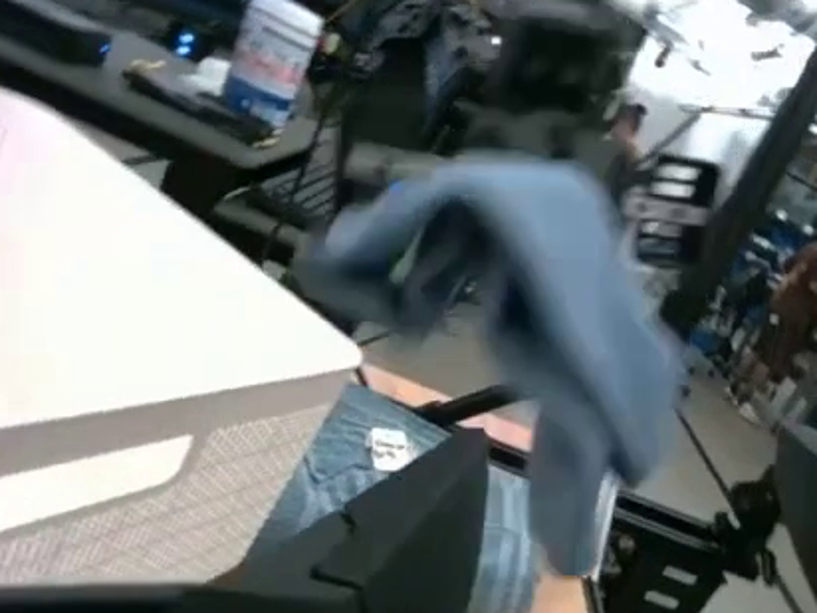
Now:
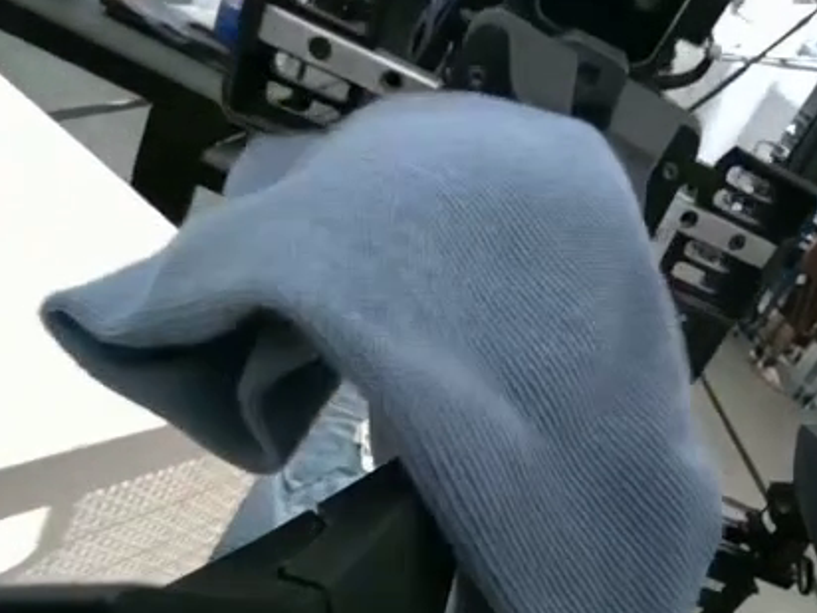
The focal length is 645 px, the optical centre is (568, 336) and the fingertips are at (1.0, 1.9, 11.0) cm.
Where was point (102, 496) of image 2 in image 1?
[221, 435]
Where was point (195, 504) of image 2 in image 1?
[272, 457]
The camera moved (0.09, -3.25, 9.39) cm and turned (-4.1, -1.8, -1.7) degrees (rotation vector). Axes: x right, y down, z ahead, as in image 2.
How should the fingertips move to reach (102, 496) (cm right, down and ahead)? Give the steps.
In image 1: (221, 435)
Lens distortion: small
With the camera's turn undone = (221, 435) rotated by (4.1, 1.8, 1.7) degrees = (247, 377)
Disparity in x = 247 − 102 = 145 px
Pixels from centre = 247 − 568 = -321 px
Depth = (focal length × move right − pixels from centre × move ahead) / disparity = (645 × 0.09 − (-321) × 9.39) / 145 = (58.05 − (-3014.19)) / 145 = 3072.24 / 145 = 21.2 cm
Right of the camera ≈ -15.5 cm
Down from the camera ≈ 5.4 cm
From the fingertips = (right, down, depth) − fingertips = (-15.5, 5.4, 21.2) − (1.0, 1.9, 11.0) = (-16.5, 3.5, 10.2) cm
Would the fingertips close on that exact spot? no
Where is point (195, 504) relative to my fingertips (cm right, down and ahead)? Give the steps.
In image 1: (272, 457)
Lens distortion: small
With the camera's turn undone = (272, 457) rotated by (4.1, 1.8, 1.7) degrees = (296, 400)
Disparity in y = 400 − 504 = -104 px
Pixels from centre = 400 − 336 = 64 px
Depth = (focal length × move down − pixels from centre × move ahead) / disparity = (645 × (-3.25) − 64 × 9.39) / (-104) = (-2096.25 − 600.96) / (-104) = -2697.21 / (-104) = 25.9 cm
Right of the camera ≈ -15.1 cm
Down from the camera ≈ 6.9 cm
From the fingertips = (right, down, depth) − fingertips = (-15.1, 6.9, 25.9) − (1.0, 1.9, 11.0) = (-16.1, 5.0, 14.9) cm
Would the fingertips close on that exact spot? no
